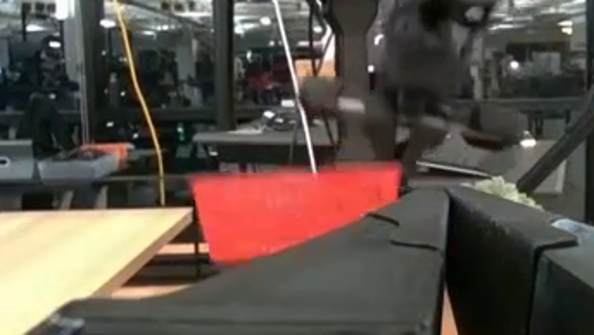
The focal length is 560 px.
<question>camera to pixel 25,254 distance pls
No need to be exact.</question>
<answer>Roughly 47 centimetres.</answer>
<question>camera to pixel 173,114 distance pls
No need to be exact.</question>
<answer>Roughly 309 centimetres.</answer>
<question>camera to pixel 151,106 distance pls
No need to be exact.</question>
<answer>Roughly 310 centimetres.</answer>
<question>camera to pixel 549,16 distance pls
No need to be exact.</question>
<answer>Roughly 275 centimetres.</answer>
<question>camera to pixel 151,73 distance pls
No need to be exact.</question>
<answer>Roughly 308 centimetres.</answer>
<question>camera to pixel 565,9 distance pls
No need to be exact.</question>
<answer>Roughly 273 centimetres.</answer>
